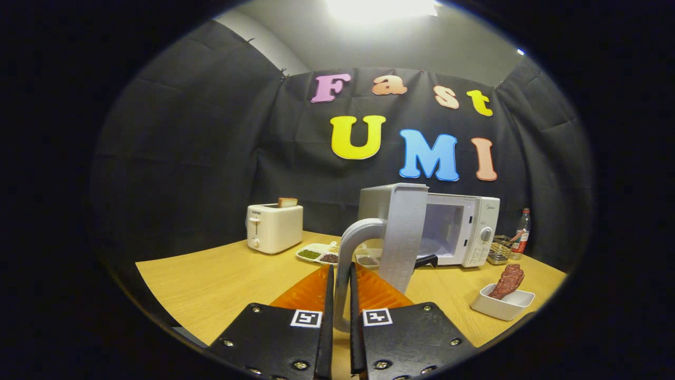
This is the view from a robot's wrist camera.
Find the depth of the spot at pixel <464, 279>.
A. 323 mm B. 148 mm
A.
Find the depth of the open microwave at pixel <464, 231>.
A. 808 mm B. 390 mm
B.
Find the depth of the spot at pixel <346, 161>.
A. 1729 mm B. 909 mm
B.
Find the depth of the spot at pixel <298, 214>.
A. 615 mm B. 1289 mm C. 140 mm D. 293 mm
A.
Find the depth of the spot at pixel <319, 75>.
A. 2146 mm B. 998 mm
B.
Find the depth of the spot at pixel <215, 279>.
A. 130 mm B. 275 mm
B.
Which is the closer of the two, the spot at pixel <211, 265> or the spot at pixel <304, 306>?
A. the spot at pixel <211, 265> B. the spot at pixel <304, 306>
B.
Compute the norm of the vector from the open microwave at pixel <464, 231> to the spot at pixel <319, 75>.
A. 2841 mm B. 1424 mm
B.
